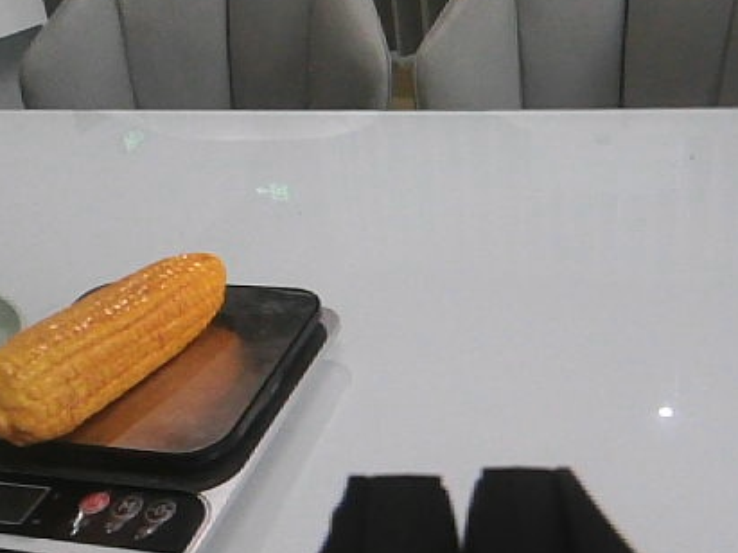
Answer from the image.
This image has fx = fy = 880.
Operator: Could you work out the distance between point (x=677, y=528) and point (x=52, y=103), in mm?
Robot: The distance is about 1050 mm.
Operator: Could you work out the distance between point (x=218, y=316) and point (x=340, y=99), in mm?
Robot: The distance is about 718 mm.
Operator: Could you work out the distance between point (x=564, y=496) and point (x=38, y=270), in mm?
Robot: The distance is about 585 mm.
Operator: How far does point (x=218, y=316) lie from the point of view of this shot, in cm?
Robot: Its depth is about 46.0 cm.
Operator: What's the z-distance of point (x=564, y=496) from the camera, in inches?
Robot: 4.2 in from the camera.
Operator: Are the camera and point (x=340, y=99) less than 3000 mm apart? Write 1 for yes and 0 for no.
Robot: 1
